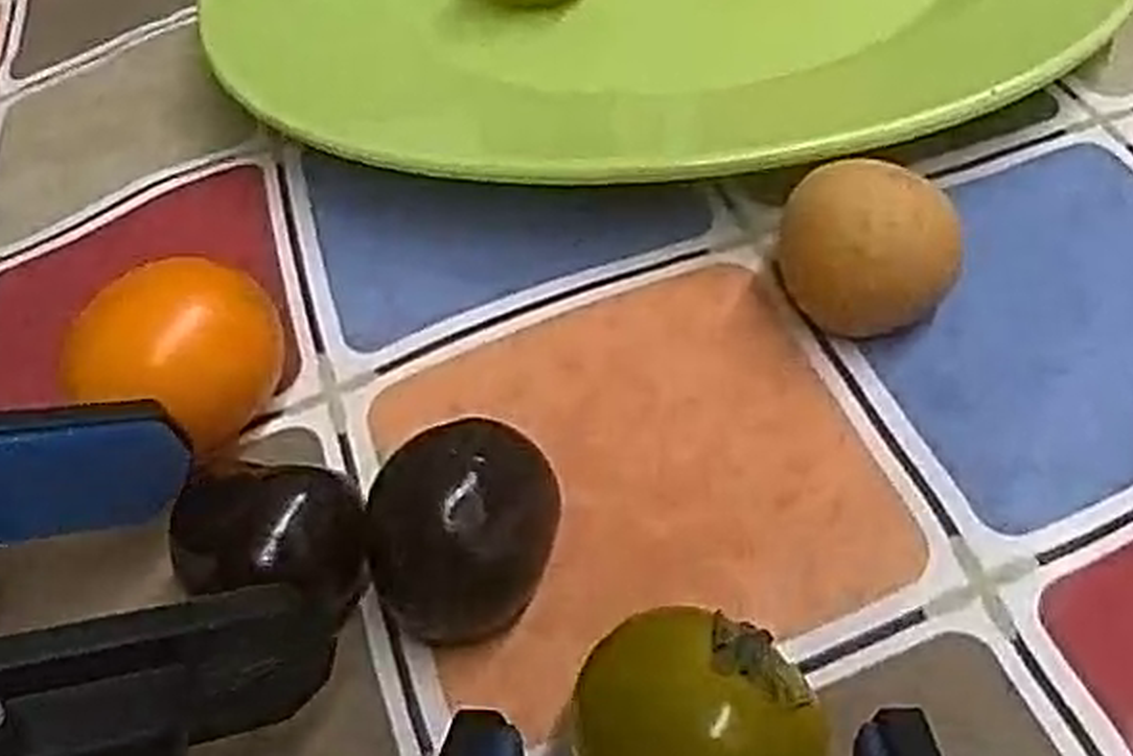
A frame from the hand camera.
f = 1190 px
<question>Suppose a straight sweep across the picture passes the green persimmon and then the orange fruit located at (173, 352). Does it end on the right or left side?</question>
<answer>left</answer>
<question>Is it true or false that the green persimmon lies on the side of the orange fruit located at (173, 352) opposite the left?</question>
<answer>true</answer>
